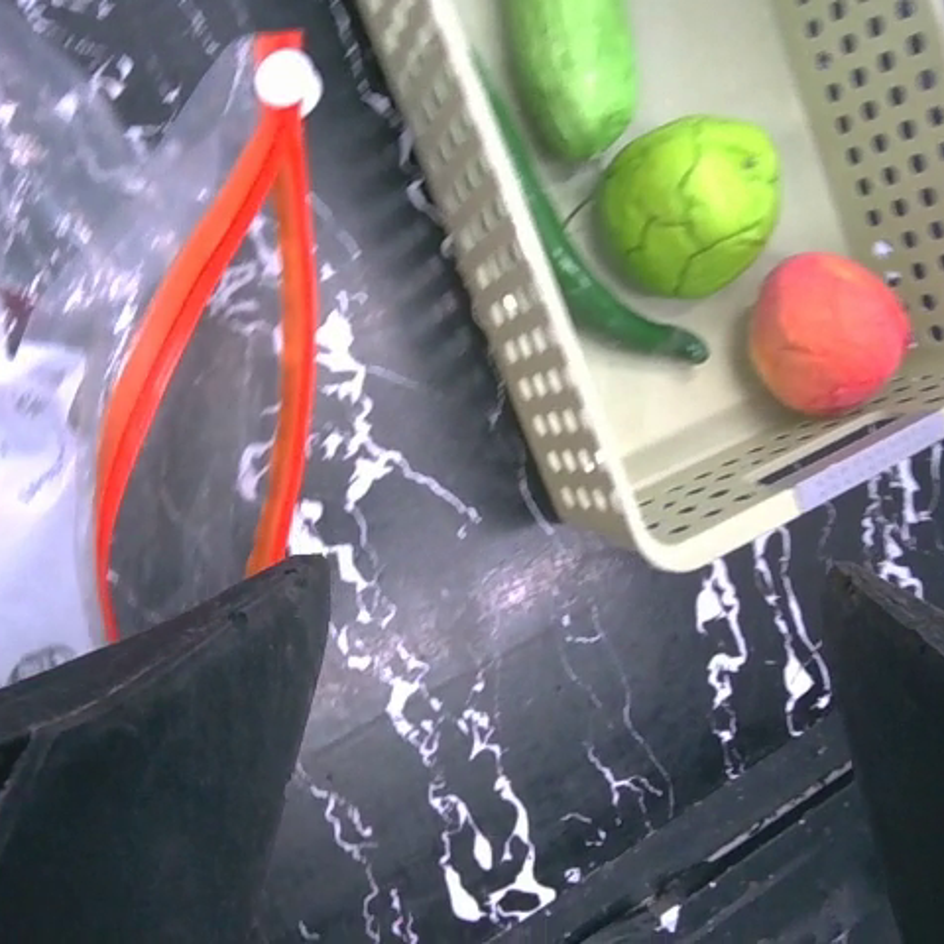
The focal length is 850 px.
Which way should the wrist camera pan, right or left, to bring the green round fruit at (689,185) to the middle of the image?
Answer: Right.
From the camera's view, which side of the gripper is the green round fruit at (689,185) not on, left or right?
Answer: Left.
